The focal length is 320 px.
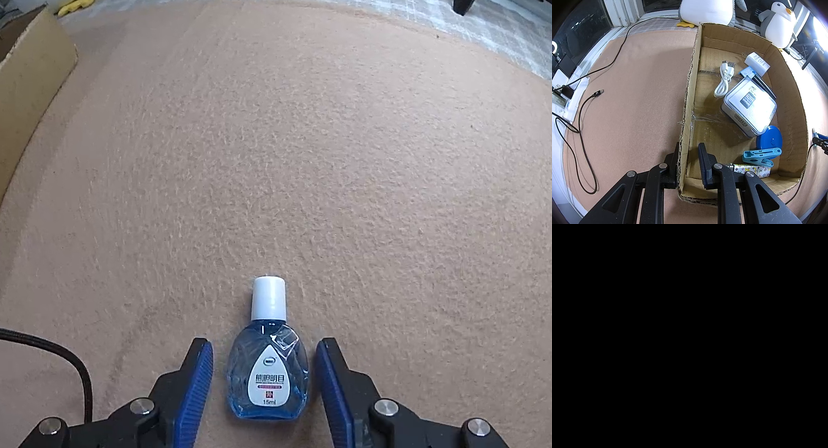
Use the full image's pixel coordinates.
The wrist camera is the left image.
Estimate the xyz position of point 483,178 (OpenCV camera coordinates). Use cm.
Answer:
(11.2, -2.8, 14.5)

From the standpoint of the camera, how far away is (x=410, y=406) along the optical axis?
10.9cm

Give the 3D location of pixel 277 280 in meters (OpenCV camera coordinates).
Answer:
(0.001, 0.022, 0.123)

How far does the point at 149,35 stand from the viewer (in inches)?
8.22

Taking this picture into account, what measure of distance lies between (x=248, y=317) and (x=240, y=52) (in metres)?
0.165

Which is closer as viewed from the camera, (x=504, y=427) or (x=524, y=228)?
(x=504, y=427)

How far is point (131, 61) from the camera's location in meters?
0.197

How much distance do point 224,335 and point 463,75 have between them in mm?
220

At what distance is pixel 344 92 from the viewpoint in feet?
0.554

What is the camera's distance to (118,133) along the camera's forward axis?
0.170 meters

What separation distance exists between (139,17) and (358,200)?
25.3 cm

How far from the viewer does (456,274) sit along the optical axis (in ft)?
0.421

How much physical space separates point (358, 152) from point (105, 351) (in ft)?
0.514

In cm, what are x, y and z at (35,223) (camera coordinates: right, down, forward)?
(-14.6, -0.6, 15.4)

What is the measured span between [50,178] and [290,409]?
0.190 metres

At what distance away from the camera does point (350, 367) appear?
0.385 feet

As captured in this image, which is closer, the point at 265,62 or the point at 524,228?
the point at 524,228

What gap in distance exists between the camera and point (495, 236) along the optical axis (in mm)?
134

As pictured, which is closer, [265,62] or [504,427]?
[504,427]

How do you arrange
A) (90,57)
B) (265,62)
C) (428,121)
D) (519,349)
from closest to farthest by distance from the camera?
(519,349) < (428,121) < (265,62) < (90,57)

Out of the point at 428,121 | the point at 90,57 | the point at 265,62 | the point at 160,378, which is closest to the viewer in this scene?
the point at 160,378

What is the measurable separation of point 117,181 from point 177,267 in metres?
0.063

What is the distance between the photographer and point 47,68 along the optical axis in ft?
0.565
